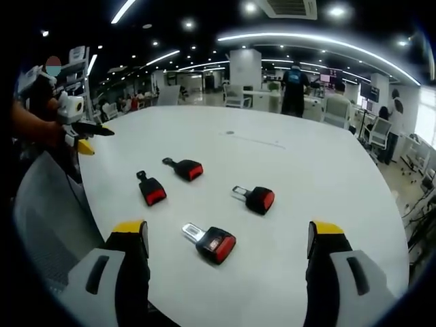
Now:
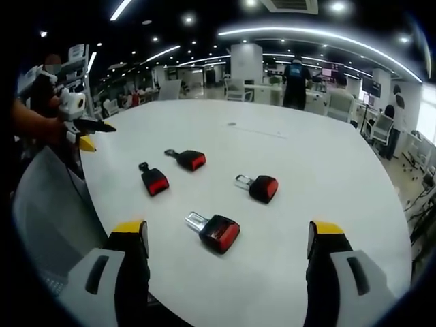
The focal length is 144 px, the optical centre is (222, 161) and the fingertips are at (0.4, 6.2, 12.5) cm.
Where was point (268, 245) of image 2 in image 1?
[263, 256]
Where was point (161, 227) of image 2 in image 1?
[158, 236]
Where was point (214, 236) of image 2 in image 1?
[210, 248]
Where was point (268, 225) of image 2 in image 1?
[264, 236]
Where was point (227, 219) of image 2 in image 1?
[223, 231]
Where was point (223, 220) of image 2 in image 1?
[219, 232]
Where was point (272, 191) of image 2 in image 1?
[269, 203]
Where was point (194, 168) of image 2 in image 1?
[191, 178]
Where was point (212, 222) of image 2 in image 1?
[208, 234]
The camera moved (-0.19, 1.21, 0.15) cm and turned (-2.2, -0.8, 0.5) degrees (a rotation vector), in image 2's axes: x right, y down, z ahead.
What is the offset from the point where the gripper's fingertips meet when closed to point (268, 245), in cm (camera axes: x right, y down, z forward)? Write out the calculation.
Match in image 1: (263, 256)
Lens distortion: too large to triangulate
Estimated depth ≈ 18.8 cm
Right of the camera ≈ 7.0 cm
Down from the camera ≈ 13.1 cm
From the fingertips = (right, down, depth) - fingertips = (7.0, 13.1, 18.8) - (0.4, 6.2, 12.5) = (6.6, 6.9, 6.3) cm
Between the fingers? no
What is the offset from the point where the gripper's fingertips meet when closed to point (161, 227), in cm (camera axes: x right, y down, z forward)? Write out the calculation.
Match in image 1: (158, 236)
Lens distortion: too large to triangulate
Estimated depth ≈ 22.3 cm
Right of the camera ≈ -11.1 cm
Down from the camera ≈ 11.9 cm
From the fingertips = (right, down, depth) - fingertips = (-11.1, 11.9, 22.3) - (0.4, 6.2, 12.5) = (-11.5, 5.7, 9.8) cm
Between the fingers? no
